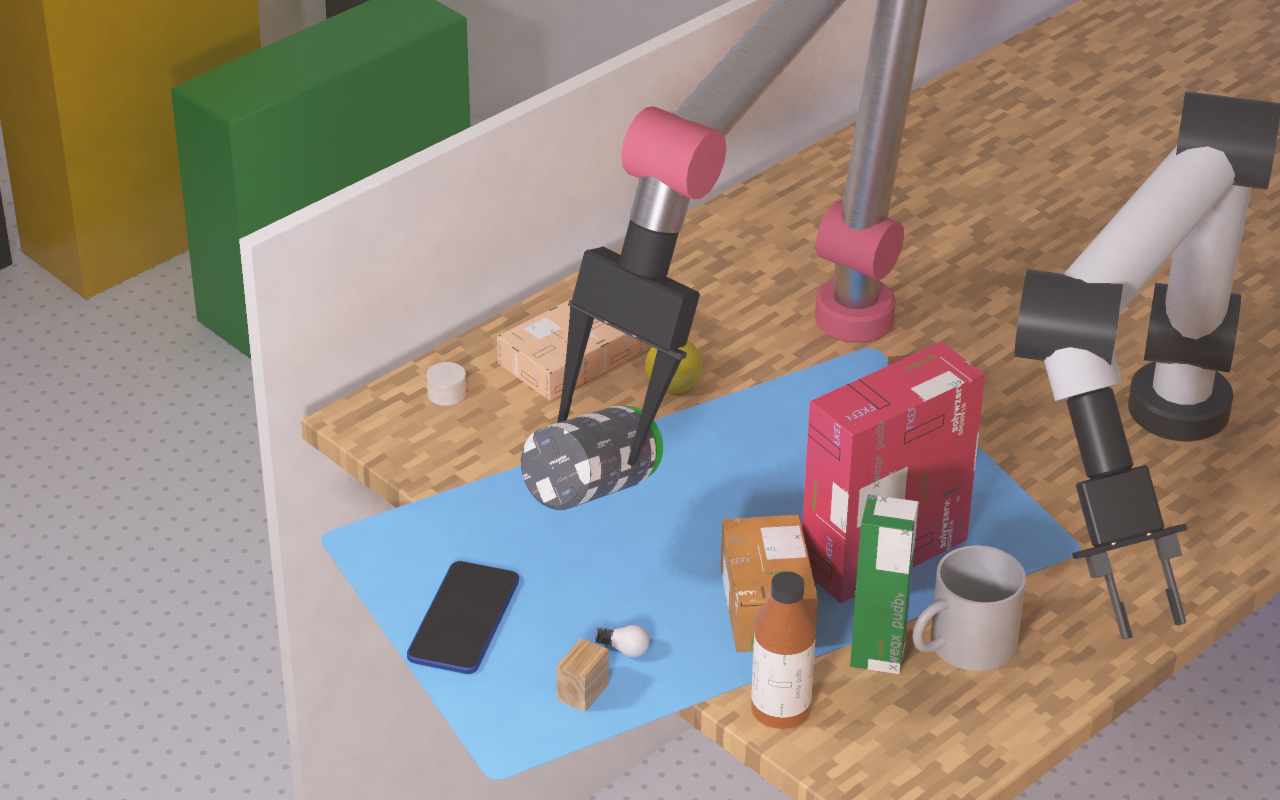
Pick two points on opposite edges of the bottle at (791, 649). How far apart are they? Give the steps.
Real size ≈ 5.5 cm
Edge pixels: (754, 648), (814, 651)
Size in the image = √((814 - 754)² + (651 - 648)²) = 60 px
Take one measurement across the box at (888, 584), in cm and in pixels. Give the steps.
Real size ≈ 5.0 cm
Edge pixels: (856, 581), (910, 586)
Size in the image = √((910 - 856)² + (586 - 581)²) = 54 px
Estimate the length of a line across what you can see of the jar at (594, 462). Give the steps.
Real size ≈ 7.8 cm
Edge pixels: (579, 417), (605, 495)
Size in the image = √((605 - 579)² + (495 - 417)²) = 82 px
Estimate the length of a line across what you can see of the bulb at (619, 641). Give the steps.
Real size ≈ 5.3 cm
Edge pixels: (595, 641), (648, 641)
Size in the image = 648 - 595 = 53 px
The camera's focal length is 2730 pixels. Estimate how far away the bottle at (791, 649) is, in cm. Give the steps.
Distance from the camera = focal length · real size / size in the image = 2730 · 5.5 / 60 = 250.2 cm
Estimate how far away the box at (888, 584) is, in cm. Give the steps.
Distance from the camera = focal length · real size / size in the image = 2730 · 5.0 / 54 = 252.8 cm
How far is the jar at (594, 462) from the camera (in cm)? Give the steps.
Distance from the camera = focal length · real size / size in the image = 2730 · 7.8 / 82 = 259.7 cm
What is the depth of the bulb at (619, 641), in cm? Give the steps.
Distance from the camera = focal length · real size / size in the image = 2730 · 5.3 / 53 = 273.0 cm
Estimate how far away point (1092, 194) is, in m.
3.263
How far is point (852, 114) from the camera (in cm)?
346.3
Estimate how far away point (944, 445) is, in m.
2.651
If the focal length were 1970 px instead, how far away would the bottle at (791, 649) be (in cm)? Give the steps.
Distance from the camera = focal length · real size / size in the image = 1970 · 5.5 / 60 = 180.6 cm
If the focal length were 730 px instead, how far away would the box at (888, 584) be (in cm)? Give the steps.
Distance from the camera = focal length · real size / size in the image = 730 · 5.0 / 54 = 67.6 cm
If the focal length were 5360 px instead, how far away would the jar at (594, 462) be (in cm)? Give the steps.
Distance from the camera = focal length · real size / size in the image = 5360 · 7.8 / 82 = 509.9 cm
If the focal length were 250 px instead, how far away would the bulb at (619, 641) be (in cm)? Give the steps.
Distance from the camera = focal length · real size / size in the image = 250 · 5.3 / 53 = 25.0 cm
